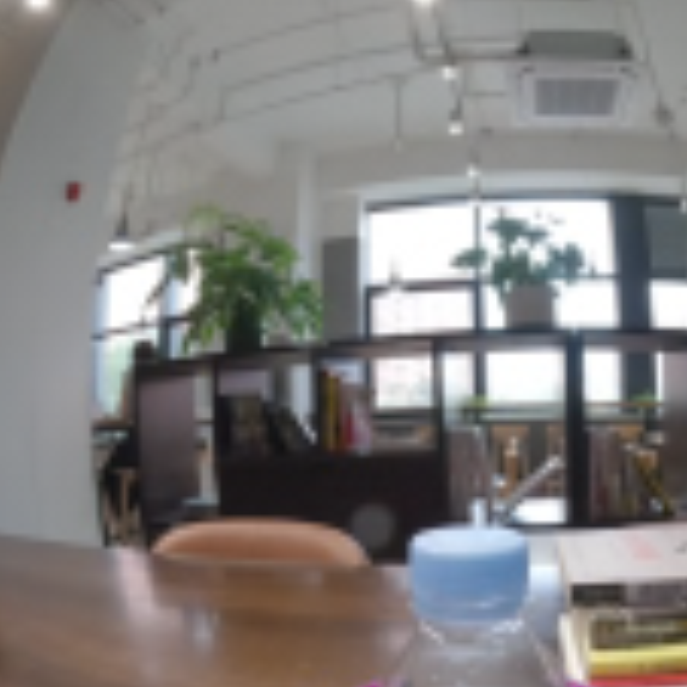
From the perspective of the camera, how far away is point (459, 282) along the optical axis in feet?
20.43

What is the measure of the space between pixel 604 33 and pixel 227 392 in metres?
3.14

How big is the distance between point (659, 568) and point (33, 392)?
9.784 feet

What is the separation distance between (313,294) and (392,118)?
4168mm

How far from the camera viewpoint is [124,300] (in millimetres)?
7157

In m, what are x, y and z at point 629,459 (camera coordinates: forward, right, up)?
(1.320, 0.799, -0.304)

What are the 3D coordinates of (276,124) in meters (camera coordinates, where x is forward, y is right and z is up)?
(5.489, -0.843, 2.436)

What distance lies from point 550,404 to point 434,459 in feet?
14.46

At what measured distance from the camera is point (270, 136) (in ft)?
18.83

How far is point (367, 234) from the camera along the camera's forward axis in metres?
6.74

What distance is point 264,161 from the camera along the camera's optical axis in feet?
19.79

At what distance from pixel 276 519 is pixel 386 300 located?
5.15 meters

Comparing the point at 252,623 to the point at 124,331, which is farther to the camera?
the point at 124,331

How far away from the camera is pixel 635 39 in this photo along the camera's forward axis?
10.988ft

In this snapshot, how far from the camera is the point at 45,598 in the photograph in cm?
58.2

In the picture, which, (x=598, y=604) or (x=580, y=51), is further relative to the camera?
(x=580, y=51)

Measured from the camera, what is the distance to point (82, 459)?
9.230 feet

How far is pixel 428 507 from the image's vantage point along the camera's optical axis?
1443 mm

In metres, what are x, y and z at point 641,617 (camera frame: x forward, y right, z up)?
(0.288, 0.201, -0.183)

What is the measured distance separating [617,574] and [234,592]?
461 mm

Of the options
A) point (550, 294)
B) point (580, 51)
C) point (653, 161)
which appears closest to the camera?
point (550, 294)

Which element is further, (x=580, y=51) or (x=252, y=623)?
(x=580, y=51)

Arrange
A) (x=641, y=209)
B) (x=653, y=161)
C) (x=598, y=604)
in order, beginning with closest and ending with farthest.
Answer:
1. (x=598, y=604)
2. (x=653, y=161)
3. (x=641, y=209)
